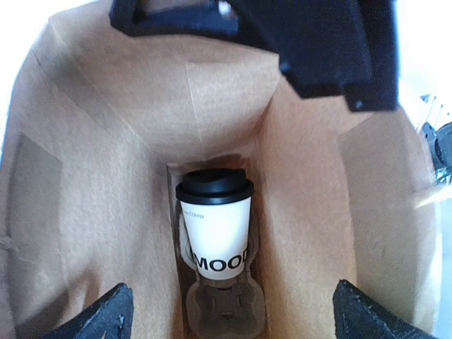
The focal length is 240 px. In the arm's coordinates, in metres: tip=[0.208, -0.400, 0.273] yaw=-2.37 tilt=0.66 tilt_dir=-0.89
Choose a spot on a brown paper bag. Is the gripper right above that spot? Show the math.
Brown paper bag: at (111, 107)
Spot straight below the gripper: (223, 256)
Gap right in the picture ~ -0.079 m
Gap up in the picture ~ 0.111 m
Picture right, in the arm's axes = (cos(yaw), sin(yaw)) = (cos(-2.37), sin(-2.37)) = (-0.717, -0.697)
Picture up, in the arm's axes = (-sin(yaw), cos(yaw)) = (0.697, -0.717)
Move = gap right * picture right + gap up * picture up = -0.079 * (-0.717, -0.697) + 0.111 * (0.697, -0.717) = (0.134, -0.025) m
Goal = tip + move = (0.208, -0.400) + (0.134, -0.025) = (0.342, -0.425) m
Distance to move = sqrt(0.134**2 + (-0.025)**2) = 0.136 m
Lined up (within 0.02 m)? 0.136 >= 0.02, so no
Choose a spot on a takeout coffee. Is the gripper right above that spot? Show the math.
Takeout coffee: at (214, 195)
Spot straight below the gripper: (223, 256)
Gap right in the picture ~ -0.009 m
Gap up in the picture ~ 0.063 m
Picture right, in the arm's axes = (cos(yaw), sin(yaw)) = (cos(-2.37), sin(-2.37)) = (-0.717, -0.697)
Picture up, in the arm's axes = (-sin(yaw), cos(yaw)) = (0.697, -0.717)
Move = gap right * picture right + gap up * picture up = -0.009 * (-0.717, -0.697) + 0.063 * (0.697, -0.717) = (0.050, -0.039) m
Goal = tip + move = (0.208, -0.400) + (0.050, -0.039) = (0.258, -0.439) m
Distance to move = sqrt(0.050**2 + (-0.039)**2) = 0.063 m
Lined up (within 0.02 m)? 0.063 >= 0.02, so no
